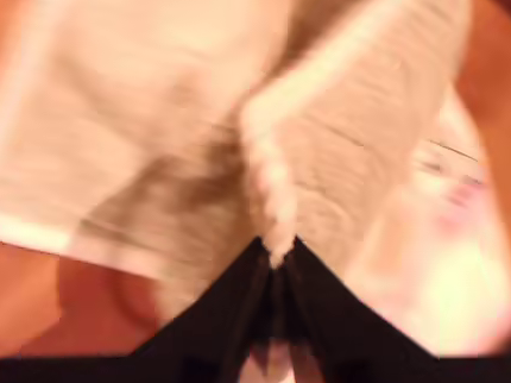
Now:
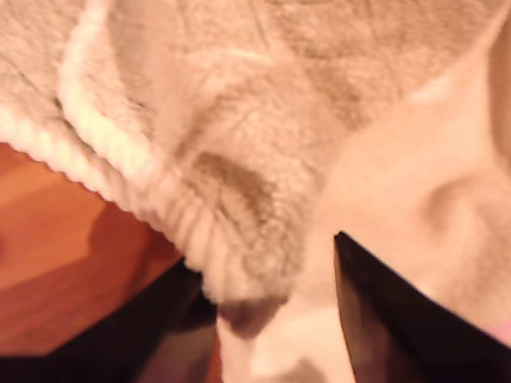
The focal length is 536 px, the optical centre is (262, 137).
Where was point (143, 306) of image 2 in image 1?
on the gripper
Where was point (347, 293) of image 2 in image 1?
on the gripper
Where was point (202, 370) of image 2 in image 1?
on the gripper
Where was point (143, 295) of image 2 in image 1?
on the gripper
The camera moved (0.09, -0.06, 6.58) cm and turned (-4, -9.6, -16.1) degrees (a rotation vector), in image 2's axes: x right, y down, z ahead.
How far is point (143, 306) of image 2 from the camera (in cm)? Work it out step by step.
Same point in image 1: it moves with the camera, so can't triangulate
Depth ≈ 9.5 cm
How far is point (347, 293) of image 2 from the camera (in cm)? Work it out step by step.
Same point in image 1: it moves with the camera, so can't triangulate
Depth ≈ 11.5 cm
